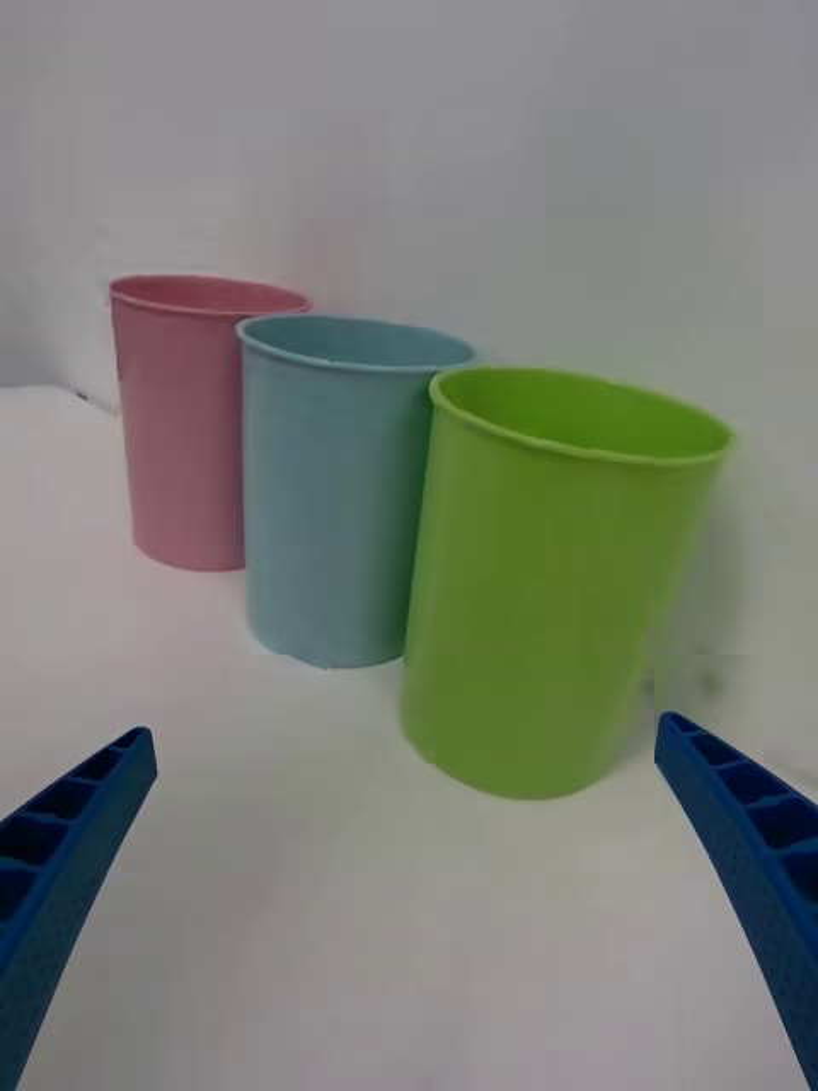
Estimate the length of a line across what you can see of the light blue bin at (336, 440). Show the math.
True size: about 26.7 cm
Edges: (356, 319), (356, 665)
Size in the image = 665 - 319 = 346 px
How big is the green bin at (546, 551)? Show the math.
True size: about 26.3 cm
Edges: (544, 796), (585, 375)
Size in the image = sqrt((585 - 544)^2 + (796 - 375)^2) = 423 px
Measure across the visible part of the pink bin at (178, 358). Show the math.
True size: about 26.6 cm
Edges: (173, 565), (212, 278)
Size in the image = sqrt((212 - 173)^2 + (565 - 278)^2) = 290 px
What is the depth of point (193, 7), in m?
0.58
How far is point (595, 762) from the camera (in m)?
0.41
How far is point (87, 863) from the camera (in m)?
0.11
